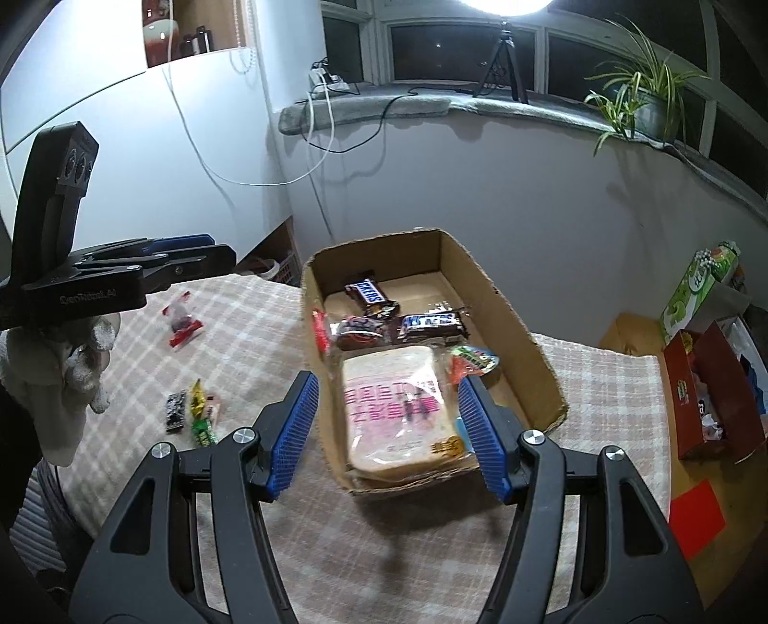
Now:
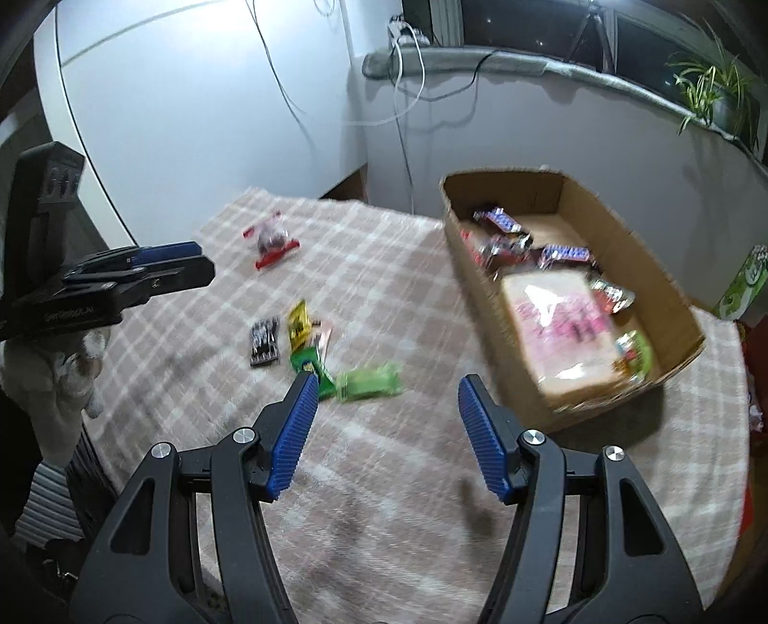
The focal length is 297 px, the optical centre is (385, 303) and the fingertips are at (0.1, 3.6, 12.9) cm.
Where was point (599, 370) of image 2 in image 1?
[421, 451]
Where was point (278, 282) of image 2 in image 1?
[186, 359]
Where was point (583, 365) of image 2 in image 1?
[407, 446]
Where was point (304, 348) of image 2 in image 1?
[200, 419]
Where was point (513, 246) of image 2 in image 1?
[367, 322]
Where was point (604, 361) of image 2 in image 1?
[428, 441]
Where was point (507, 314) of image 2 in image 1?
[336, 399]
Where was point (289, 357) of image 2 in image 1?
[191, 425]
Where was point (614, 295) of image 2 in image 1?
[476, 361]
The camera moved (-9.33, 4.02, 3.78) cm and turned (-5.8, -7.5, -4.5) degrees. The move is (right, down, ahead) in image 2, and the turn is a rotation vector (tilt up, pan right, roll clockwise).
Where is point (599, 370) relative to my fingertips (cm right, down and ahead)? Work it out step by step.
In image 1: (421, 451)
Lens distortion: too large to triangulate
Estimated depth ~ 14.4 cm
Right of the camera ~ 13.1 cm
Down from the camera ~ 4.2 cm
Offset = (right, down, depth) - fingertips = (13.1, 4.2, 14.4) - (0.1, 3.6, 12.9) = (13.0, 0.6, 1.5) cm
Between the fingers? no
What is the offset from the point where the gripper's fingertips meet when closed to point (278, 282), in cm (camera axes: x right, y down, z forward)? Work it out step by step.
In image 1: (186, 359)
Lens distortion: too large to triangulate
Estimated depth ~ 29.6 cm
Right of the camera ~ -11.3 cm
Down from the camera ~ -2.1 cm
Offset = (right, down, depth) - fingertips = (-11.3, -2.1, 29.6) - (0.1, 3.6, 12.9) = (-11.4, -5.7, 16.7) cm
Between the fingers? no
